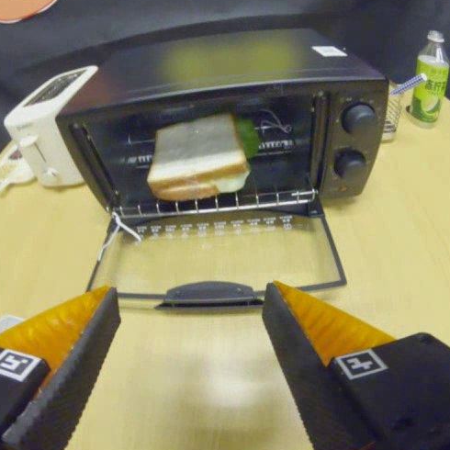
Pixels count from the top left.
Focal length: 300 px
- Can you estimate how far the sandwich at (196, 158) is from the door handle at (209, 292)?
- Roughly 0.151m
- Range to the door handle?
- Roughly 0.274m
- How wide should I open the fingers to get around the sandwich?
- Roughly 0.098m
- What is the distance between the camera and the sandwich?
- Roughly 0.292m
